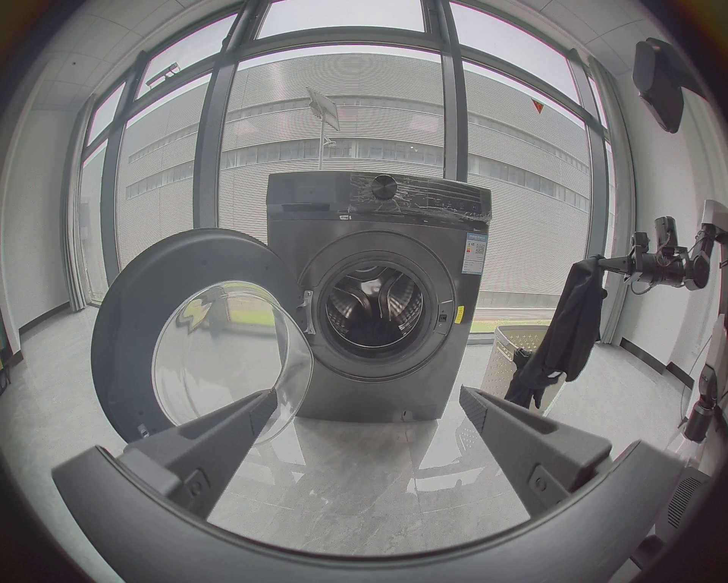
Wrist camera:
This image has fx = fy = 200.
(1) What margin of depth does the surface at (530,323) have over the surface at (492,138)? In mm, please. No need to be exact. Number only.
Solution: 412
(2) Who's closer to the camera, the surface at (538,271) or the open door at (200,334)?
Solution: open door at (200,334)
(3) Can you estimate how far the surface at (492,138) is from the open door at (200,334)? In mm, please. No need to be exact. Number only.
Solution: 1604
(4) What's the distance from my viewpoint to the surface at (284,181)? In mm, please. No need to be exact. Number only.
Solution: 428
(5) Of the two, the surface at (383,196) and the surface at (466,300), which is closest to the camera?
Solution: surface at (383,196)
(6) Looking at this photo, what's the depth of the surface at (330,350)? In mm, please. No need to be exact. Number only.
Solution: 575
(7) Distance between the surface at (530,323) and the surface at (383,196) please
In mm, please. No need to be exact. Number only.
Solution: 1658
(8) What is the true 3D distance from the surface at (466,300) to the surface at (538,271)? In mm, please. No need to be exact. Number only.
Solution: 1221
